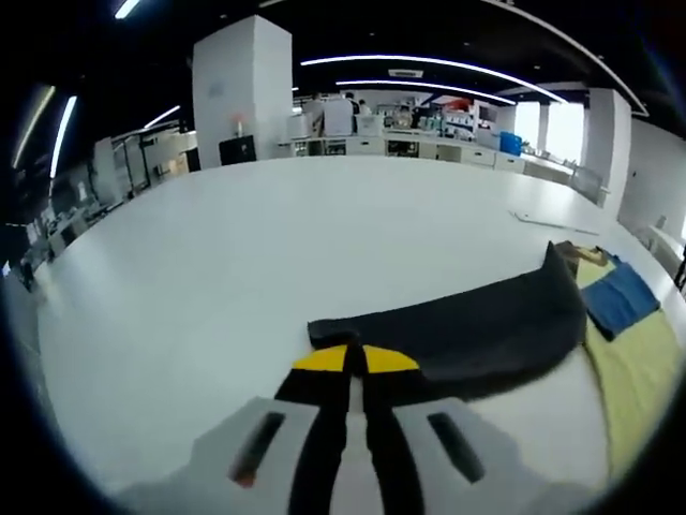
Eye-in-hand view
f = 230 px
Operator: Are the camera and the point at x=437, y=71 more than 1.8m apart? Return a boolean.
Robot: true
Operator: Estimate the distance from the camera to the point at x=219, y=393.
Robot: I'd say 0.127m.
Operator: What's the camera depth reading for the point at x=479, y=233?
Robot: About 0.323m.
Operator: Is the point at x=453, y=334 less than 0.3m from the camera? Return a boolean.
Robot: true
Operator: what is the distance from camera to the point at x=332, y=105 minus the distance to the point at x=400, y=295
Robot: It's 1.702m farther away.
